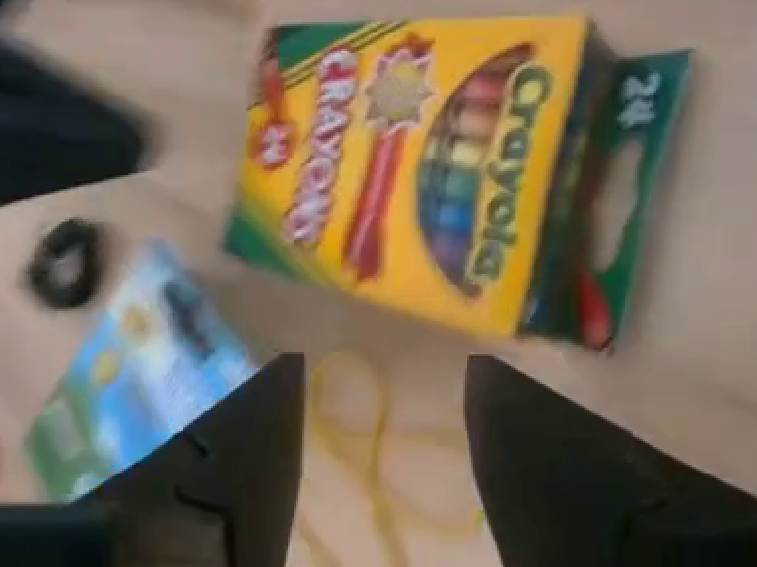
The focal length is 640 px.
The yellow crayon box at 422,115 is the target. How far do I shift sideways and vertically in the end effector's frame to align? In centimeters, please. Right by 1.1 centimeters, up by 3.6 centimeters
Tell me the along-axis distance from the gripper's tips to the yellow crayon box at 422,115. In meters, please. 0.066 meters
